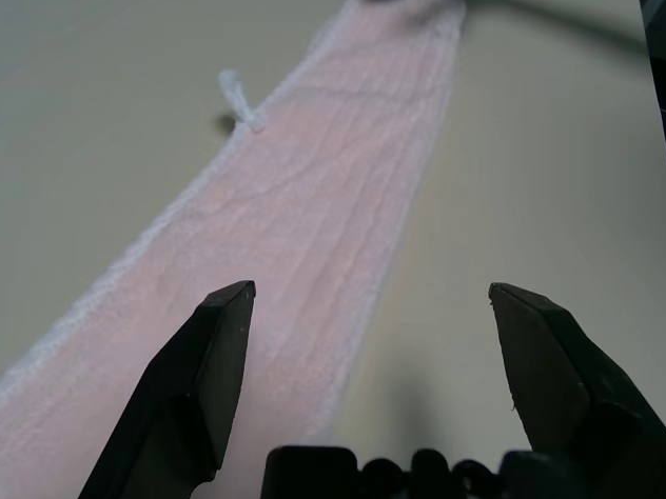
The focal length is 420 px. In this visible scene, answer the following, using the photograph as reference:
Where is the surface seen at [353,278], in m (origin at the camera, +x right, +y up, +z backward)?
(0.010, -0.014, -0.201)

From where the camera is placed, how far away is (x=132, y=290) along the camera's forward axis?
191 millimetres

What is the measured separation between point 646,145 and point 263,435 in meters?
0.31

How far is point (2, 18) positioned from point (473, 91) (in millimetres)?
400

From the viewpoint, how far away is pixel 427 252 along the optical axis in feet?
0.71

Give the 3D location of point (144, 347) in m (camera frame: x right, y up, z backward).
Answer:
(-0.079, -0.042, -0.174)

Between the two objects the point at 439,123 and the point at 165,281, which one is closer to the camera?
the point at 165,281

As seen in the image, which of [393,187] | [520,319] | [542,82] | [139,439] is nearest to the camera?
[139,439]

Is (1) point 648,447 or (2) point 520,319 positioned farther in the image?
(2) point 520,319

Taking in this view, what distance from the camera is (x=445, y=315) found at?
7.57 inches

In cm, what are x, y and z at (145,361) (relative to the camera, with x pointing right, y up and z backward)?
(-7.7, -4.6, -17.0)

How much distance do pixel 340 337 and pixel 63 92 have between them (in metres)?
0.27

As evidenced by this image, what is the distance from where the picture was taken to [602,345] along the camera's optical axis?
0.19m

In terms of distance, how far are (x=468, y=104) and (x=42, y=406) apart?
30.7 cm

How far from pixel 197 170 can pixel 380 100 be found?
5.61 inches

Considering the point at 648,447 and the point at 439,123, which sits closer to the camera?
the point at 648,447

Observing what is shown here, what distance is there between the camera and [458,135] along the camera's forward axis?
0.28m

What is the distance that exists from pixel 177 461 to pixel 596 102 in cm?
36.9

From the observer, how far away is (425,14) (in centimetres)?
40.6

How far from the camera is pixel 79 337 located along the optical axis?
176 mm

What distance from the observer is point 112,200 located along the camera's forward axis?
22.7 cm

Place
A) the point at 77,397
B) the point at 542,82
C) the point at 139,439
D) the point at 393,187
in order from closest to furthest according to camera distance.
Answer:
the point at 139,439 → the point at 77,397 → the point at 393,187 → the point at 542,82

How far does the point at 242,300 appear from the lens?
11.2 cm
